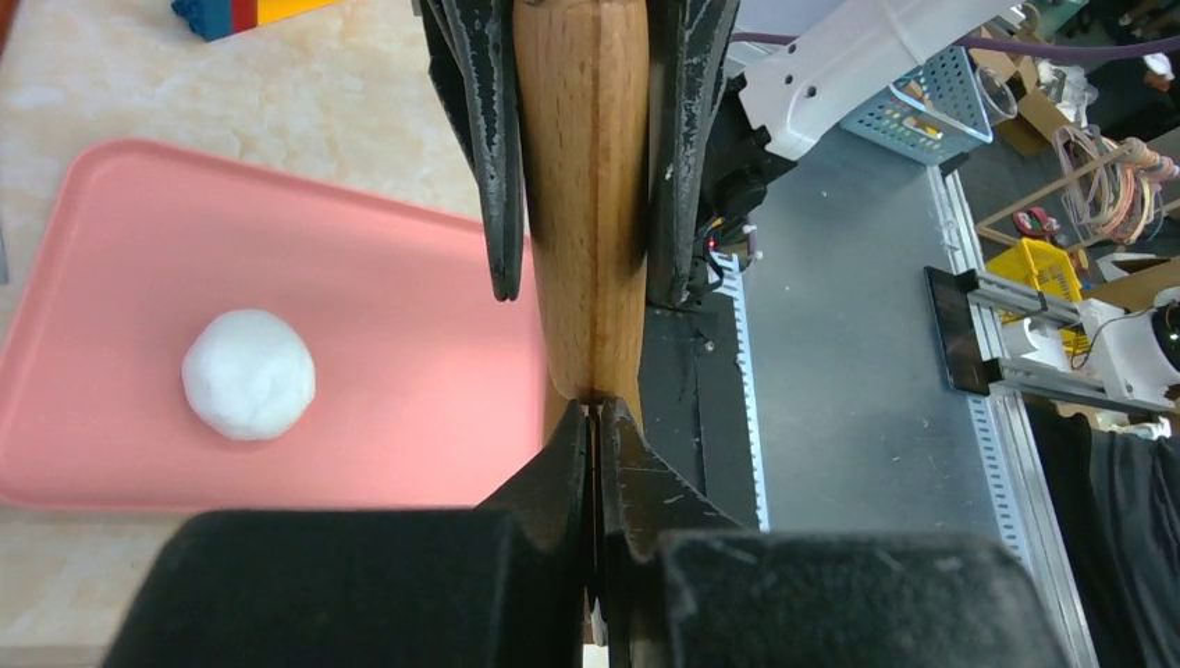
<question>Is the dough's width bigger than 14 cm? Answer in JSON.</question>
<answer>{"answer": false}</answer>
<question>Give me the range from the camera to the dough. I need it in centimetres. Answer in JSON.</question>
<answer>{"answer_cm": 33.1}</answer>
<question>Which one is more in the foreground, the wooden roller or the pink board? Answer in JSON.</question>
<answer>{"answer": "wooden roller"}</answer>
